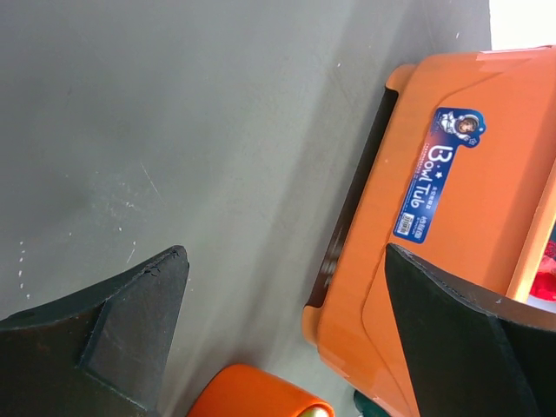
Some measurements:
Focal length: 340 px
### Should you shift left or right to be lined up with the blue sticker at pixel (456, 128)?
right

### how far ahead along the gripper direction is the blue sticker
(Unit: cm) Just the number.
15.3

